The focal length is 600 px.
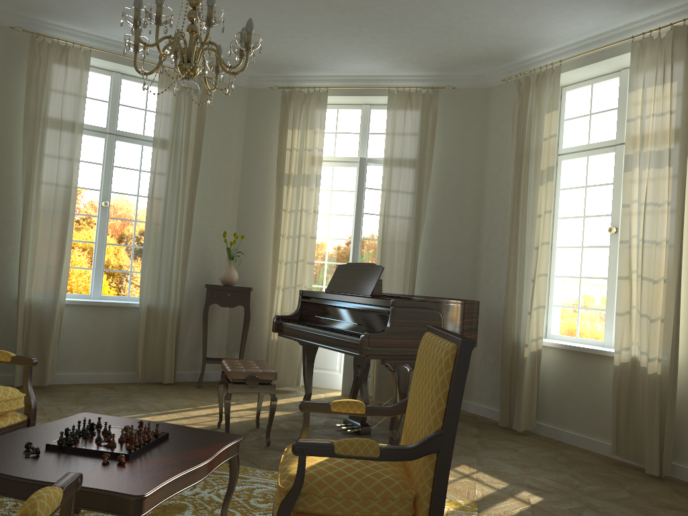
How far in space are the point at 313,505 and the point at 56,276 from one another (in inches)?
184

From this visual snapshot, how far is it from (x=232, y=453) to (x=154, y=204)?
431cm

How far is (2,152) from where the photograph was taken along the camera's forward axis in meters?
5.81

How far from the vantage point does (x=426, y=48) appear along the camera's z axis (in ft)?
19.1

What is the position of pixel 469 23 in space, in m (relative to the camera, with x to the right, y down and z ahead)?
(1.10, -2.05, 5.22)

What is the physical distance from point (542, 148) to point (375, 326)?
2.41 m

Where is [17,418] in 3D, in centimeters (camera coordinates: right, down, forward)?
(-174, 85, 318)

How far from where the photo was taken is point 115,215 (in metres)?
6.66

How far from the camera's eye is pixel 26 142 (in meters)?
5.76

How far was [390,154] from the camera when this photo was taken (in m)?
6.47

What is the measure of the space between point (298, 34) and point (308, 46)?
287mm

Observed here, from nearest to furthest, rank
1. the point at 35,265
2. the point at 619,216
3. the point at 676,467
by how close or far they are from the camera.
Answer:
the point at 676,467 < the point at 619,216 < the point at 35,265

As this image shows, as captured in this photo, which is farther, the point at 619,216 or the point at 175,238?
the point at 175,238

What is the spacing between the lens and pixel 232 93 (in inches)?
277

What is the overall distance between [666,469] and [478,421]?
5.96 ft

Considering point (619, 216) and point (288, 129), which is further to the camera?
point (288, 129)

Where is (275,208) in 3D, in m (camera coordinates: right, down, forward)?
(-0.78, -0.56, 6.77)

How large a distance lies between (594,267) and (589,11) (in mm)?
2230

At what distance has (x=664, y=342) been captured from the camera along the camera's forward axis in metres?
4.42

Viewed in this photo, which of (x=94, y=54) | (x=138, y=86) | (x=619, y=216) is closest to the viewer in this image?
(x=619, y=216)

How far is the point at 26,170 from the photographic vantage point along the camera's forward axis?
225 inches

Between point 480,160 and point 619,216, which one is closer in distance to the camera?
point 619,216

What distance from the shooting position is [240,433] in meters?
4.74
